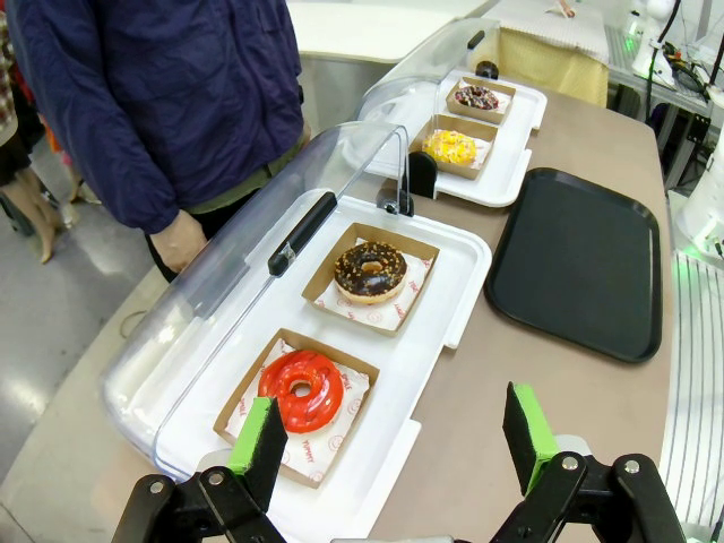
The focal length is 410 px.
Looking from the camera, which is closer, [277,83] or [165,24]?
[165,24]

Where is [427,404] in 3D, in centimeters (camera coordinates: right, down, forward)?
(7.2, 14.0, 43.6)

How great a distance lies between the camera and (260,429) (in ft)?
0.401

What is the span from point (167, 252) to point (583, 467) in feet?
2.338

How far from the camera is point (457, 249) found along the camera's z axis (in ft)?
1.830

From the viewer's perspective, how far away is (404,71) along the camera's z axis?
1.946ft

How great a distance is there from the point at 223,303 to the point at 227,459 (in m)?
0.203

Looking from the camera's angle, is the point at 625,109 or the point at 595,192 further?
the point at 625,109

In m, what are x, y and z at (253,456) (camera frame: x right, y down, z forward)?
(-0.032, 0.053, 0.111)

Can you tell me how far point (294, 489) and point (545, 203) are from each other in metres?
0.568

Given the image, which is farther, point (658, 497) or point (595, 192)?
point (595, 192)

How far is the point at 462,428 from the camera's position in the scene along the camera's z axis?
16.34 inches

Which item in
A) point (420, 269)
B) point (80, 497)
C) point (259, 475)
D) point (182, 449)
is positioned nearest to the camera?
point (259, 475)

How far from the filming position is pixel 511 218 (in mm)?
601

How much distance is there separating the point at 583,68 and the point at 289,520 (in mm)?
1946

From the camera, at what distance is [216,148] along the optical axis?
62.0cm

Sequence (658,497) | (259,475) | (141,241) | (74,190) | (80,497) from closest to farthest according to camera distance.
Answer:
(658,497) → (259,475) → (80,497) → (141,241) → (74,190)

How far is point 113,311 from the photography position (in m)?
1.641

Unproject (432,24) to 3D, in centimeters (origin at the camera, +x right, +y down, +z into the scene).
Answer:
(24.9, -88.8, 123.7)

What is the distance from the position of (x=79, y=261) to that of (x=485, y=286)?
7.059 feet

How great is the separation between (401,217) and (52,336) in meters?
1.877

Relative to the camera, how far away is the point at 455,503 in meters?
0.364

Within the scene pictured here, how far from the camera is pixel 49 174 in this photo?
7.951ft
